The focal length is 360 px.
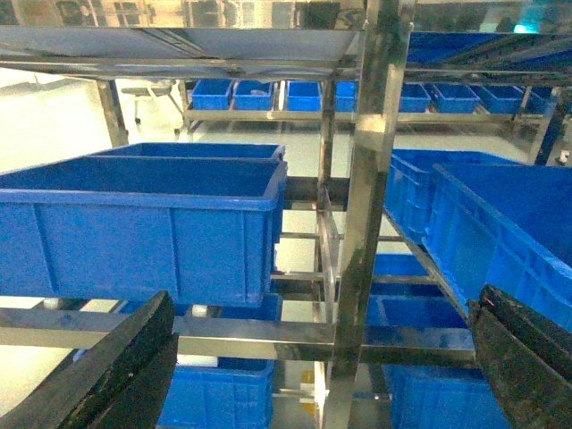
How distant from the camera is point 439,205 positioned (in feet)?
2.163

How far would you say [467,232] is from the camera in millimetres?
541

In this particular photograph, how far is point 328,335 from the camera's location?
497mm

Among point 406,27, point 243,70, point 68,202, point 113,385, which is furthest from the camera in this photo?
point 243,70

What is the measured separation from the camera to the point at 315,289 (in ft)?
4.393

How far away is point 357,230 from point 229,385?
517 millimetres

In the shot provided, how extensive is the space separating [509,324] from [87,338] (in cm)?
56.0

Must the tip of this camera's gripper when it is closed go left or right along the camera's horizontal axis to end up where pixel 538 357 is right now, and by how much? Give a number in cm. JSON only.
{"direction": "right", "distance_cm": 4.3}

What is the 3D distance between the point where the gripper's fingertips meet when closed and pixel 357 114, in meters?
0.265

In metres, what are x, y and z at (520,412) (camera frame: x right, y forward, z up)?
(0.051, 0.081, -0.043)

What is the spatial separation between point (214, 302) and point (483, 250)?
38.9cm

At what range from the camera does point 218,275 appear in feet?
1.700

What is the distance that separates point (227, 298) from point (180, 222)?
0.134m

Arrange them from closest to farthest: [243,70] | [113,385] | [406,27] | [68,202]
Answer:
1. [113,385]
2. [406,27]
3. [68,202]
4. [243,70]

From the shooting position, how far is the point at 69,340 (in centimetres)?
51.0

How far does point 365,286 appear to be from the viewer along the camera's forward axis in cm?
43.0

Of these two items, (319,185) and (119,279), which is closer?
(119,279)

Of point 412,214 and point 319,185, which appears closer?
point 412,214

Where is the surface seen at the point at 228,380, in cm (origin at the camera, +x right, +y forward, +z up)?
(-13.3, 73.4, -32.1)

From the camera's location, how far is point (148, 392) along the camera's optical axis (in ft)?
0.289

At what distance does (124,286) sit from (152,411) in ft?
1.622

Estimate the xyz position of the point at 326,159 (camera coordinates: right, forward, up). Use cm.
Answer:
(10.2, 110.8, 19.5)

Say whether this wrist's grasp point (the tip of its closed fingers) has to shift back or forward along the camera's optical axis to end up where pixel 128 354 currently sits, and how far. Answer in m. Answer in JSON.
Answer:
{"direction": "back", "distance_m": 0.020}

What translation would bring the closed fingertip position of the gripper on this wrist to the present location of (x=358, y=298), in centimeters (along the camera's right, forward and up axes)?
(7.1, 34.0, -7.0)

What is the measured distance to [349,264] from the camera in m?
0.416

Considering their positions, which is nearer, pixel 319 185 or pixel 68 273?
pixel 68 273
